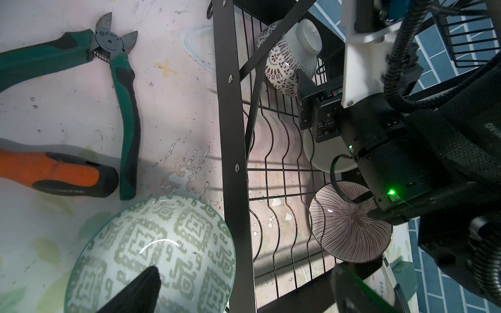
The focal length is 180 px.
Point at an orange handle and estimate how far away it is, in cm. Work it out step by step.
Pixel: (54, 174)
Edges: (56, 194), (60, 153)
Size in pixels = √((60 - 56)² + (194 - 153)²) = 41 px
Real size ≈ 3.0 cm
Distance = focal length · real size / size in pixels = 180 · 3.0 / 41 = 13.2 cm
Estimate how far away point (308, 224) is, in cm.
31.6
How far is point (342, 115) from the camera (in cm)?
19.5
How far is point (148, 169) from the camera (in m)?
0.19
